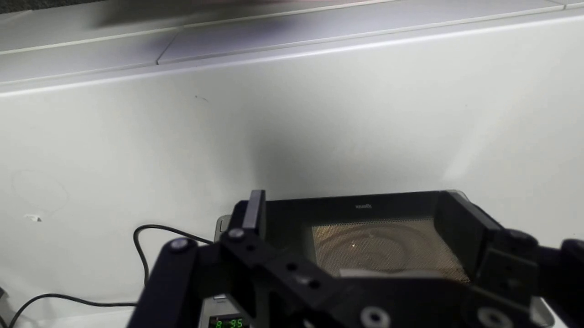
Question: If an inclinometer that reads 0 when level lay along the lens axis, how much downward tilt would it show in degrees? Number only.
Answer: 52

